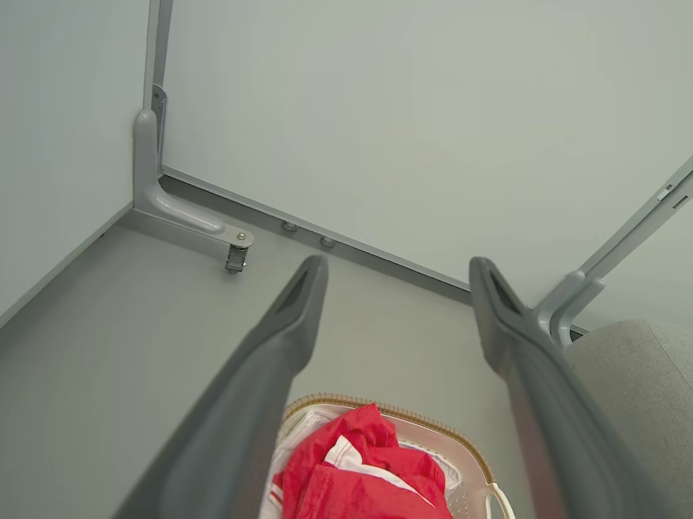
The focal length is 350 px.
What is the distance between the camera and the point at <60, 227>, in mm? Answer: Estimated at 524 mm.
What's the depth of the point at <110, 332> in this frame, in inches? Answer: About 23.3 in from the camera.
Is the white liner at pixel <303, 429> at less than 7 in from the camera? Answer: no
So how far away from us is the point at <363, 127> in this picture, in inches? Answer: The camera is 27.1 in from the point at <363, 127>.
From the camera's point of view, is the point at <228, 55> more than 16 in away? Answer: yes
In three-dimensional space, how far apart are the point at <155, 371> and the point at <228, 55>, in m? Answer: Close to 0.550 m.
